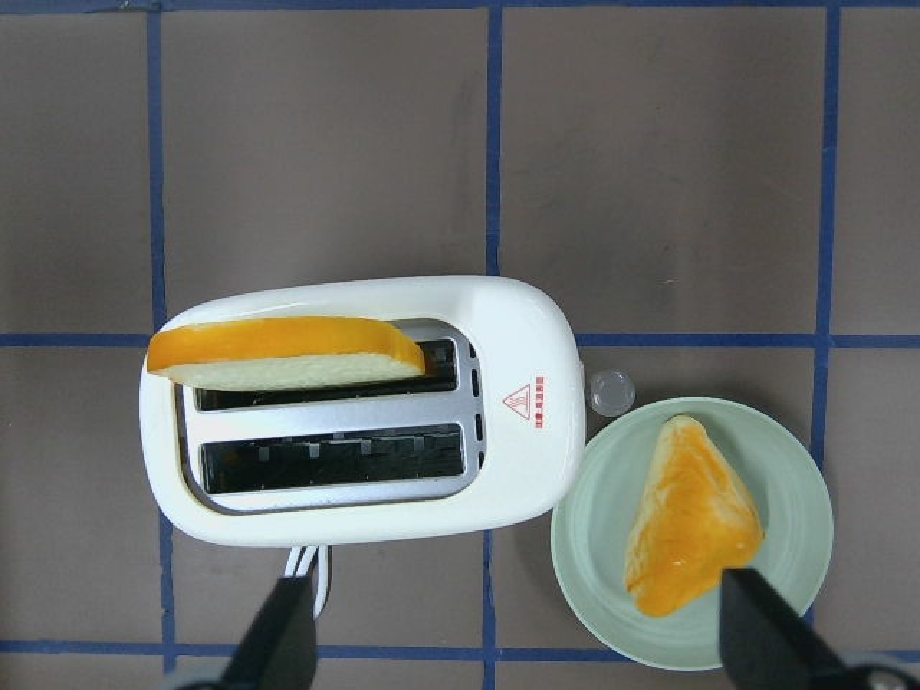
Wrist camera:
**Question:** How far is the white two-slot toaster @ (467, 446) from where the fingertips are, in mm?
**Answer:** 169 millimeters

